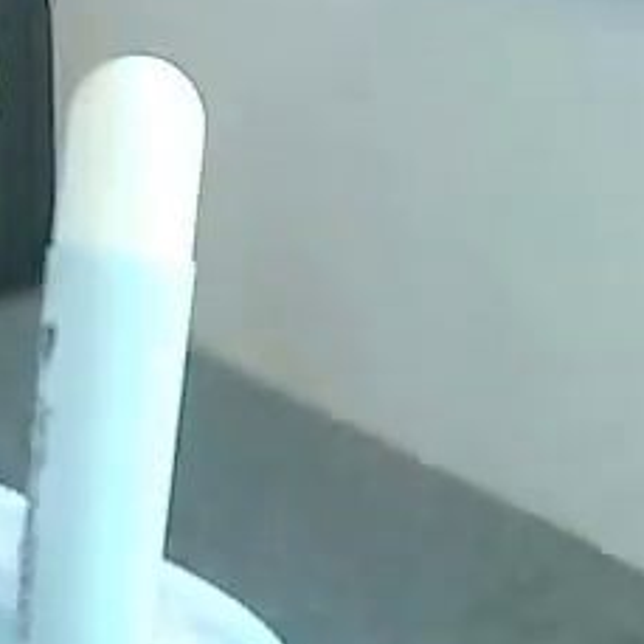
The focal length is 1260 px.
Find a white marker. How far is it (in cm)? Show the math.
Position in the image: (102, 482)
Edge pixels: (20, 616), (152, 628)
Size in pixels = sqrt((152 - 20)^2 + (628 - 616)^2) = 133 px
Real size ≈ 1.2 cm
Distance = focal length * real size / size in pixels = 1260 * 1.2 / 133 = 11.4 cm
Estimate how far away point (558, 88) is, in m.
0.508
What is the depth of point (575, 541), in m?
0.567
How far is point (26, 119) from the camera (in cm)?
76.3
